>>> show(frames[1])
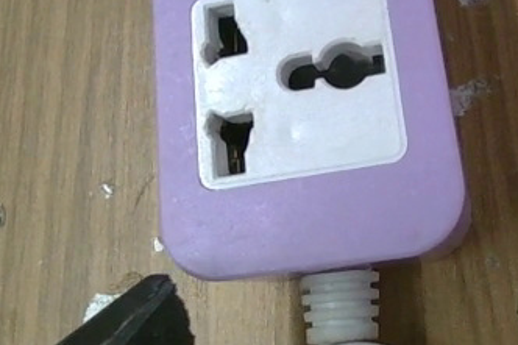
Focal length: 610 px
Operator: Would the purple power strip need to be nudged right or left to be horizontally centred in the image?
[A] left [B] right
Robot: [A] left
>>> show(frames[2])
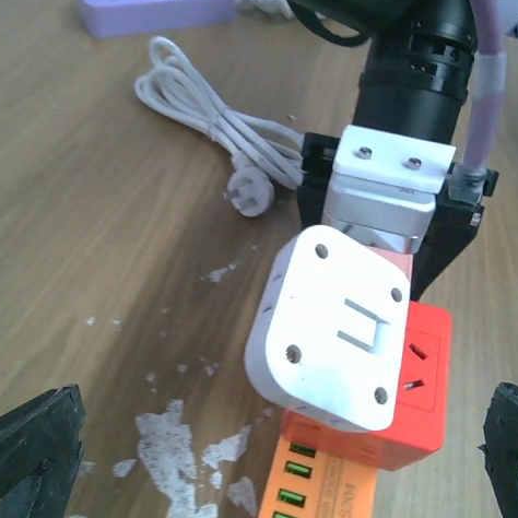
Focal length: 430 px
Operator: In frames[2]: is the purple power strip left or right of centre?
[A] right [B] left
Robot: [B] left
